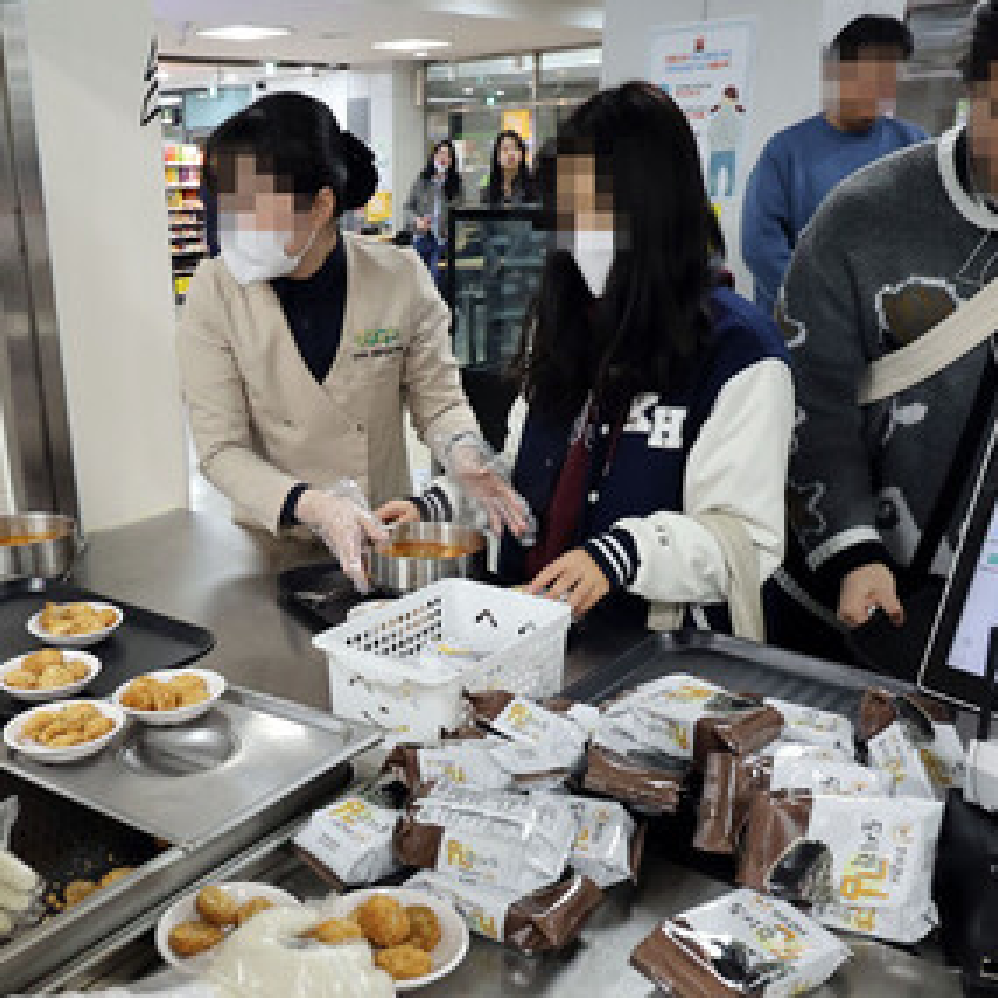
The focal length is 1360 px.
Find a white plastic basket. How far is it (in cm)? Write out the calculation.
Position in the image: (442, 656)
Endpoints: (327, 681), (569, 628)
Span in pixels = √((569 − 327)² + (681 − 628)²) = 248 px
True span ≈ 21.0 cm
Distance from the camera = focal length × true span / span in pixels = 1360 × 21.0 / 248 = 115.2 cm
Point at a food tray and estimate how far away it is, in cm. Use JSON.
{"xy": [12, 639], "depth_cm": 141.7}
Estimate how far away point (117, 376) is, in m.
1.995
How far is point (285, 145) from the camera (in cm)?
164.3
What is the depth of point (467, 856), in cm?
93.0
